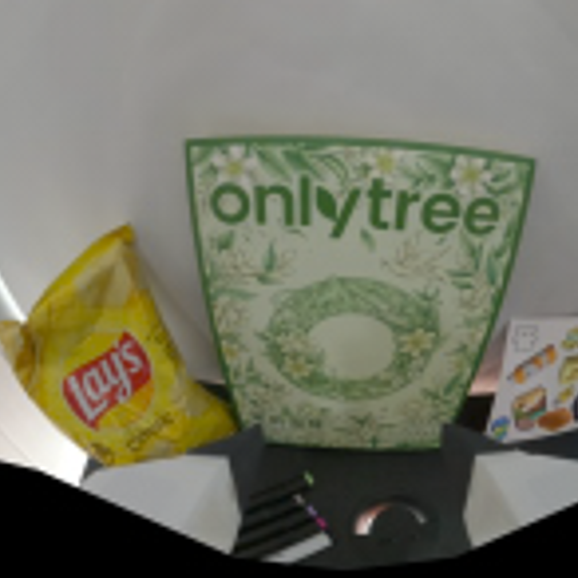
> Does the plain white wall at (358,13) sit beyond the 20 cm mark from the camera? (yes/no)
No
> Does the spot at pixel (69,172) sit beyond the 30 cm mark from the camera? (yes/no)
No
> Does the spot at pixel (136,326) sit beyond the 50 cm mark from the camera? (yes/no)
No
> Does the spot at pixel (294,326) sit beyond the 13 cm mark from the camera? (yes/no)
Yes
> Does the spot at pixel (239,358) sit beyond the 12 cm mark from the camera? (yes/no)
Yes
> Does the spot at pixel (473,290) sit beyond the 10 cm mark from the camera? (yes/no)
Yes
